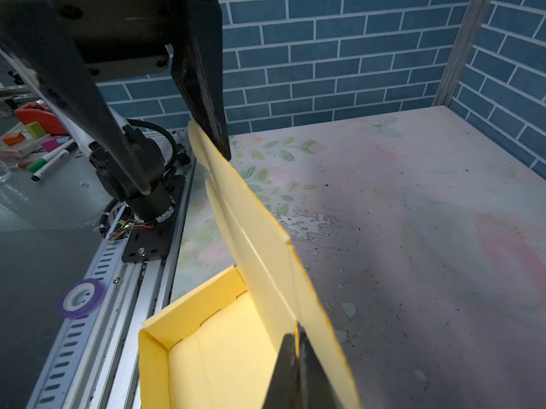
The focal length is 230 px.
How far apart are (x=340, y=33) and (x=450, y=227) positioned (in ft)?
1.608

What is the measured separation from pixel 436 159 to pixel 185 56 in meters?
0.542

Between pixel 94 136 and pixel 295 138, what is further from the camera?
pixel 295 138

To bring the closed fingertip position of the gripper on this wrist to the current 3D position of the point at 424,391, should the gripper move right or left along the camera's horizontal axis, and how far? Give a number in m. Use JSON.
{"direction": "right", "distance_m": 0.158}

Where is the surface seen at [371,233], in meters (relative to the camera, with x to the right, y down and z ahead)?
(0.170, 0.047, 0.379)

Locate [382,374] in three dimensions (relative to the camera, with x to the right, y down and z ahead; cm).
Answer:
(12.7, 18.3, 24.8)

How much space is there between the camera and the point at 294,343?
0.084 meters

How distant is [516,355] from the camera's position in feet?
0.783

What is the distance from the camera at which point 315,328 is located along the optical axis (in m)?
0.072

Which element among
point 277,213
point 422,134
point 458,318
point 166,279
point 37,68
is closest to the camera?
point 37,68

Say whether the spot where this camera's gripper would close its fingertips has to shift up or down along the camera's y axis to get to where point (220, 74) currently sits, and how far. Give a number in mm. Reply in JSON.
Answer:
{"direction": "up", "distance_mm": 123}

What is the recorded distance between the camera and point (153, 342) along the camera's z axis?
0.237 metres

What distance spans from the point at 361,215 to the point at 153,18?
37.2 cm

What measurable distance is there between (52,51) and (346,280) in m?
0.341

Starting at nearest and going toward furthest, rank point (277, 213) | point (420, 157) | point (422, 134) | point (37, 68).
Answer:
1. point (37, 68)
2. point (277, 213)
3. point (420, 157)
4. point (422, 134)

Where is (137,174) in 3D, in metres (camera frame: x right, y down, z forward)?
(-0.069, -0.014, 0.127)

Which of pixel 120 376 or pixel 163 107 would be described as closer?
pixel 120 376

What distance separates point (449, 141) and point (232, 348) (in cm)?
62.5

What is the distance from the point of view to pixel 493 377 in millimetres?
229

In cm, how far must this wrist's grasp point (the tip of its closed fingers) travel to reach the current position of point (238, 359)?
15.3

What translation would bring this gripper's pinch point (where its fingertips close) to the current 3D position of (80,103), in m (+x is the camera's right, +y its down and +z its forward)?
(-0.088, -0.094, 0.016)

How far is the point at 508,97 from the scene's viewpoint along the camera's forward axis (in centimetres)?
49.9

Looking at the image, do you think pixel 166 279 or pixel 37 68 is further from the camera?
pixel 166 279

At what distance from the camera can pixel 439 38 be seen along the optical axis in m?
0.587

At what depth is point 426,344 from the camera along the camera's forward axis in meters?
0.261

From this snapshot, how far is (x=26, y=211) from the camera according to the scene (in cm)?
51.7

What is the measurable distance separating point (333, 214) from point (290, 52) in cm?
41.0
